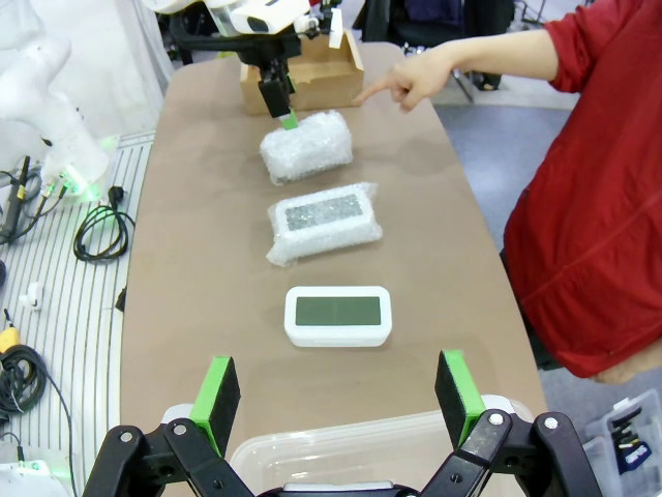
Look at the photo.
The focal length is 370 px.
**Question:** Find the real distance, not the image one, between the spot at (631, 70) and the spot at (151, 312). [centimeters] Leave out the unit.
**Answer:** 78.1

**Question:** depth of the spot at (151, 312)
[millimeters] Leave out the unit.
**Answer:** 523

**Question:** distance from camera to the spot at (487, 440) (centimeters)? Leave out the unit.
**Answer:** 8.4

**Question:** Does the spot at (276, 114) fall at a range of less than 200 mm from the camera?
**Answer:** Nope

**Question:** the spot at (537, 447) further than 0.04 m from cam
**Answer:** Yep

